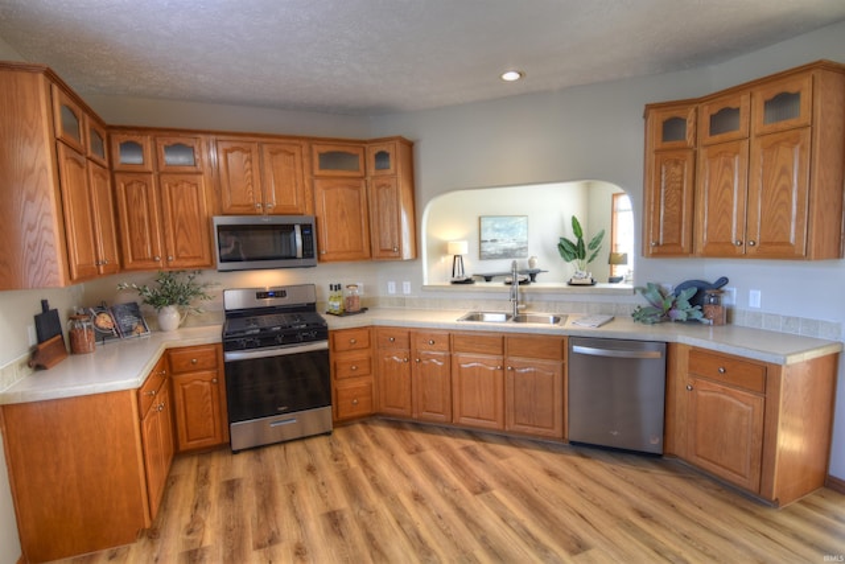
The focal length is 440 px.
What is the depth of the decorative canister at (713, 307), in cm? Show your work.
Opposite edges: (714, 289), (714, 325)
Real size ≈ 24.3 cm
Apparent size = 325 - 289 = 36 px
Depth = focal length * real size / apparent size = 440 * 24.3 / 36 = 297.0 cm
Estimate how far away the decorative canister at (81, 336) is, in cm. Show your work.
Opposite edges: (79, 313), (83, 354)
Real size ≈ 25.3 cm
Apparent size = sqrt((83 - 79)^2 + (354 - 313)^2) = 41 px
Depth = focal length * real size / apparent size = 440 * 25.3 / 41 = 271.5 cm
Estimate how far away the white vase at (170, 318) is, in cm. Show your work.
Opposite edges: (169, 305), (169, 331)
Real size ≈ 19.7 cm
Apparent size = 331 - 305 = 26 px
Depth = focal length * real size / apparent size = 440 * 19.7 / 26 = 333.4 cm
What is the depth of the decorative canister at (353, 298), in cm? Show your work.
Opposite edges: (351, 283), (353, 312)
Real size ≈ 25.2 cm
Apparent size = sqrt((353 - 351)^2 + (312 - 283)^2) = 29 px
Depth = focal length * real size / apparent size = 440 * 25.2 / 29 = 382.3 cm
